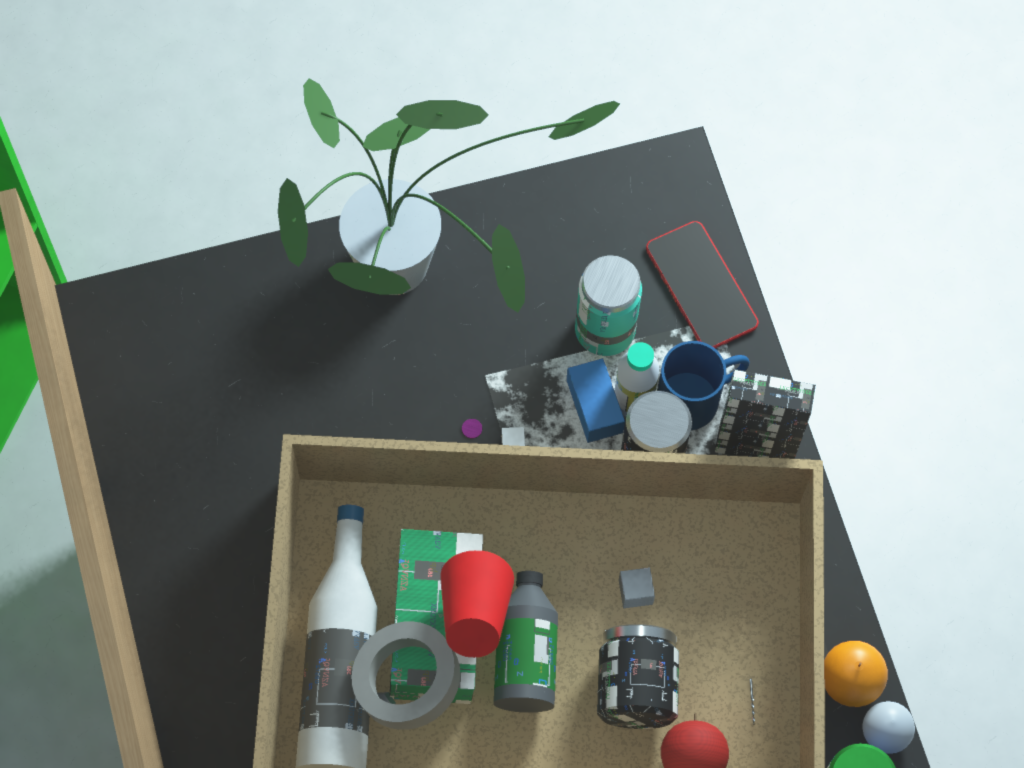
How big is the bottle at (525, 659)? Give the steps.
True size ≈ 15.5 cm
Edge pixels: (523, 711), (530, 571)
Apparent size = √((530 − 523)² + (711 − 571)²) = 140 px
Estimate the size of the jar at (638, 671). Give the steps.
True size ≈ 11.6 cm
Edge pixels: (638, 624), (638, 728)
Apparent size = 728 − 624 = 104 px
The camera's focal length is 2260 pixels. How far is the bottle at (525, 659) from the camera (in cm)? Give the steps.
Depth = focal length × true size / apparent size = 2260 × 15.5 / 140 = 250.2 cm
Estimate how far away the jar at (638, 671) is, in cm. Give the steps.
Depth = focal length × true size / apparent size = 2260 × 11.6 / 104 = 252.1 cm
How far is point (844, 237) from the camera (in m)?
3.691
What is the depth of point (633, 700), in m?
2.431
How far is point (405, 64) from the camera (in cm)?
380.4
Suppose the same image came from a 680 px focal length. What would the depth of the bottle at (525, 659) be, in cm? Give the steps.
Depth = focal length × true size / apparent size = 680 × 15.5 / 140 = 75.3 cm
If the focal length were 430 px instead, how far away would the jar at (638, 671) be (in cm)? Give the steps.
Depth = focal length × true size / apparent size = 430 × 11.6 / 104 = 48.0 cm
